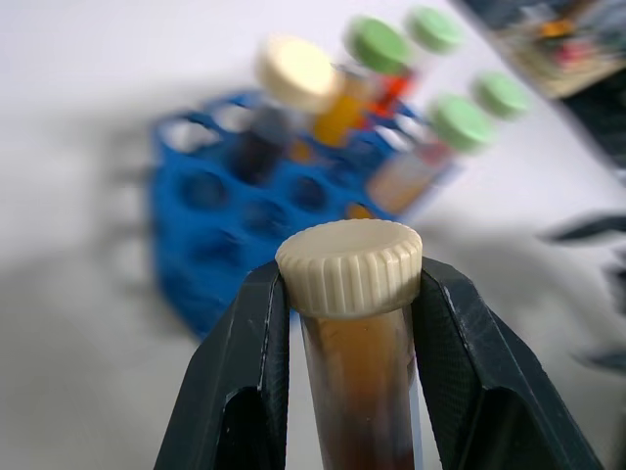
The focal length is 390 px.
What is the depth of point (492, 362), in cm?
6.3
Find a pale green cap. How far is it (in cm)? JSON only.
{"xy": [460, 122], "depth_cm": 19.9}
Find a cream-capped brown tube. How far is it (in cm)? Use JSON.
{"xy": [350, 271], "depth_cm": 8.1}
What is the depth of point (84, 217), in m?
0.21
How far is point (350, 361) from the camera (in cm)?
8.9
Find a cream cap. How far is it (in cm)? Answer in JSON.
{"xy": [296, 72], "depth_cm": 16.7}
